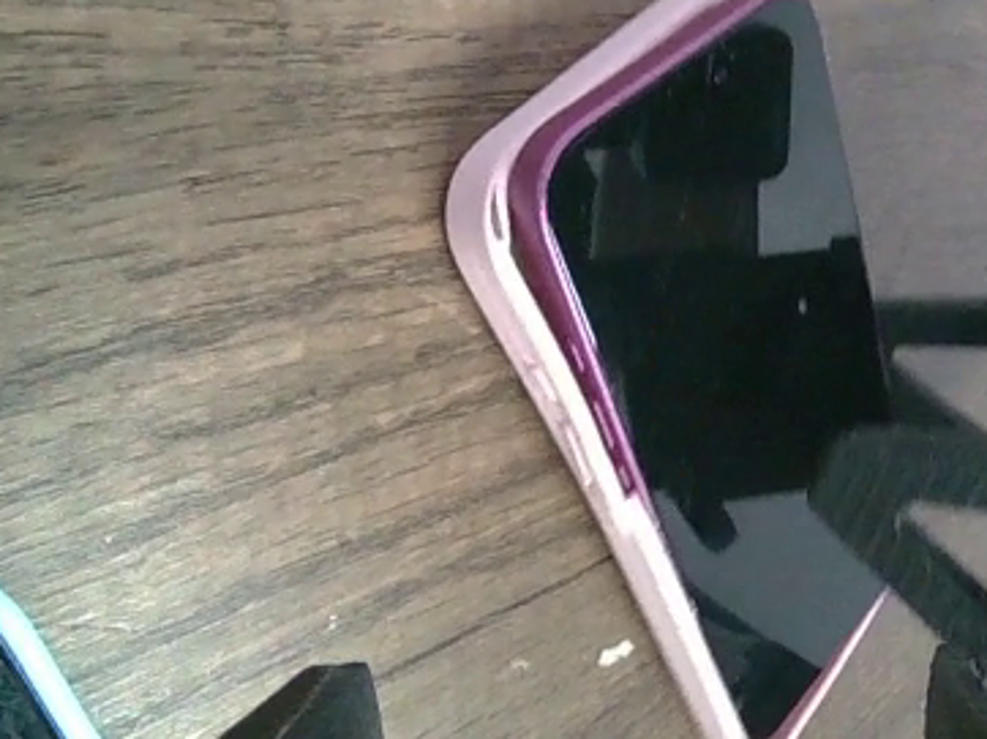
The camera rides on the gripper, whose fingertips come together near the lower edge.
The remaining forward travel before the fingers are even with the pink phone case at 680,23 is 112 mm.
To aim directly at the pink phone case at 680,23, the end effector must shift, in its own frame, up.
